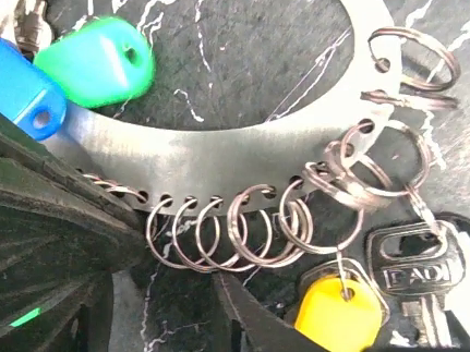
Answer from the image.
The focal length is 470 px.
In the camera's view, would moving the gripper a little to the right bring it sideways nearer to the yellow key at (341, 324)?
Yes.
If I want a cropped picture showing the green key at (97, 62) without the yellow key at (341, 324), should I cut from the left or right side?
Right.
